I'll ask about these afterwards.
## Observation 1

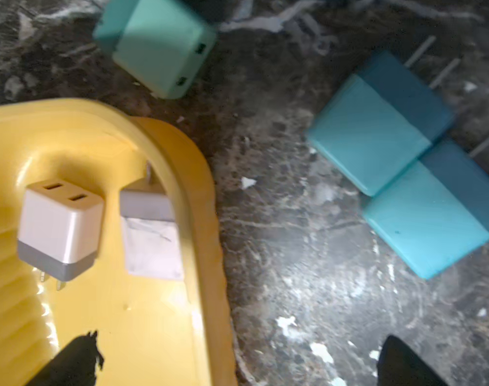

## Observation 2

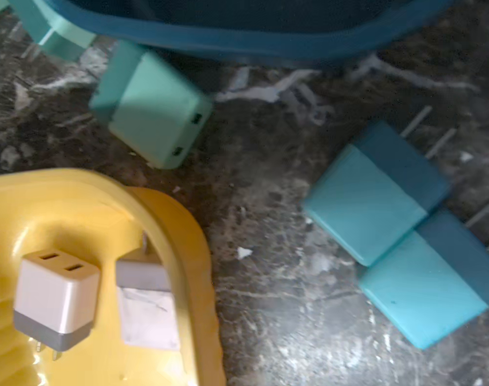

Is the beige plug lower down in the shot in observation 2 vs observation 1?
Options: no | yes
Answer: yes
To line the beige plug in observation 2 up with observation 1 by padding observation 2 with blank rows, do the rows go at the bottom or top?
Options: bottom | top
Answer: bottom
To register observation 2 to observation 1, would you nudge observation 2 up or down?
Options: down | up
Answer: up
